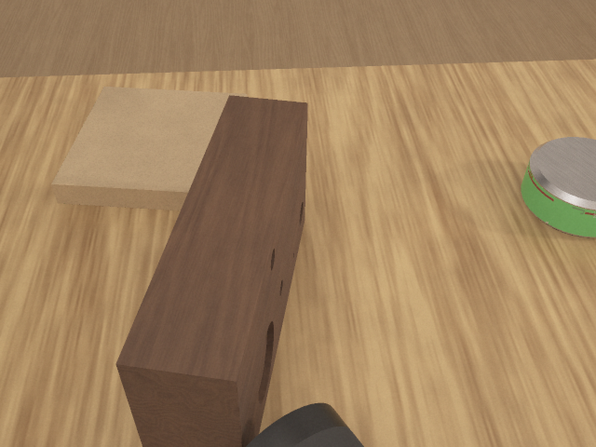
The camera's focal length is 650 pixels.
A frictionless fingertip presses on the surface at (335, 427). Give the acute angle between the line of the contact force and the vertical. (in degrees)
39
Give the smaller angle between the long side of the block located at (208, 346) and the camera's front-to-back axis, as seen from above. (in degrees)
8
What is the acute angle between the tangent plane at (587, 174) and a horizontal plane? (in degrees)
0
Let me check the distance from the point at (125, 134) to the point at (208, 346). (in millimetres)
296
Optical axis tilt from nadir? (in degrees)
46
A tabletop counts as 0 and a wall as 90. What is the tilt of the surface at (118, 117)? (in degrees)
0
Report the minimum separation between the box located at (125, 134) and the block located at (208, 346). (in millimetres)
9
